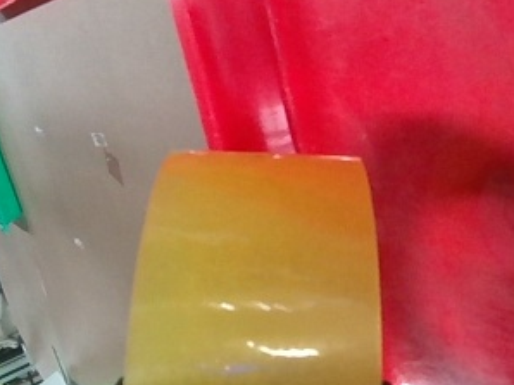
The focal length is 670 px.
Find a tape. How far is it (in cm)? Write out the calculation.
Position in the image: (254, 358)
Opposite edges: (126, 368), (380, 368)
Size in pixels = 380 - 126 = 254 px
Actual size: about 4.9 cm
Depth = focal length * actual size / size in pixels = 670 * 4.9 / 254 = 12.9 cm
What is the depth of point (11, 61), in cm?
70.1
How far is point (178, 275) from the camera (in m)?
0.14
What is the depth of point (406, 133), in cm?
21.7
